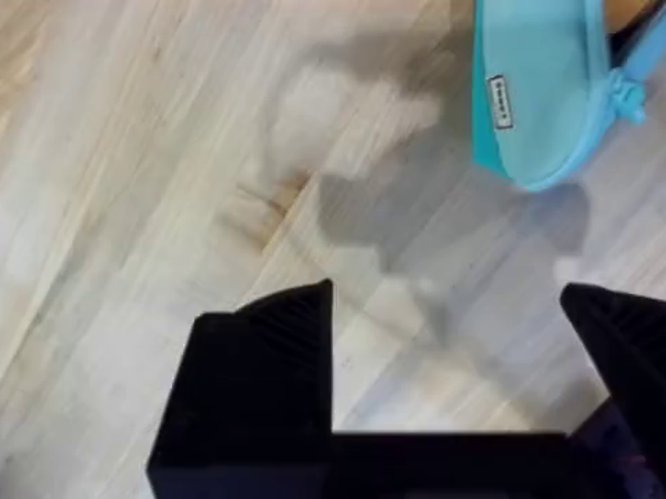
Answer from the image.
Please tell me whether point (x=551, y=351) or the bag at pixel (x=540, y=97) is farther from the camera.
Point (x=551, y=351)

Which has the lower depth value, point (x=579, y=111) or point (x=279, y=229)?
Point (x=579, y=111)

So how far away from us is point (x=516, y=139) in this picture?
Roughly 31.3 cm

